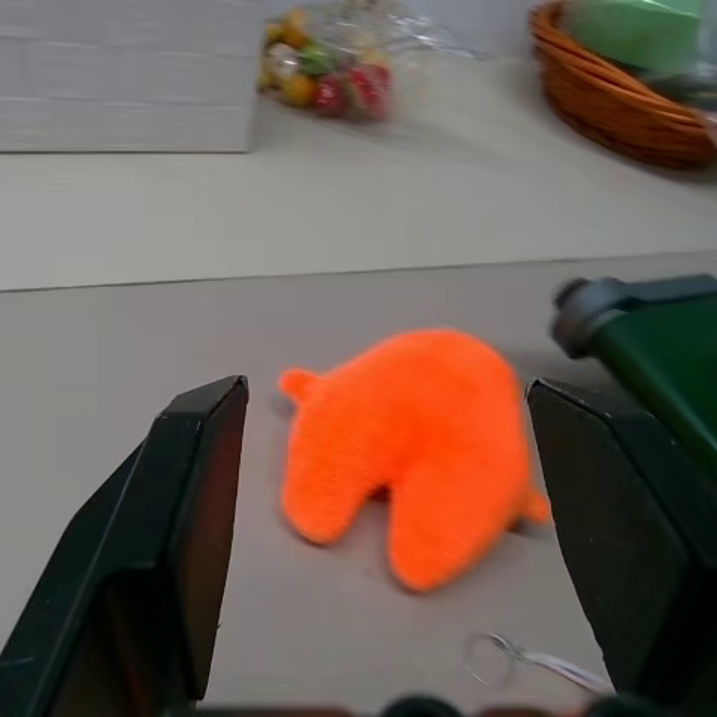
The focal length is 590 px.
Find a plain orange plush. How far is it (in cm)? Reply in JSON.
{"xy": [418, 448], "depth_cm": 21.0}
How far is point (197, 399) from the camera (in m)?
0.084
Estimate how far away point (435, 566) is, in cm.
19.8
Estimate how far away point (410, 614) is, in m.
0.196
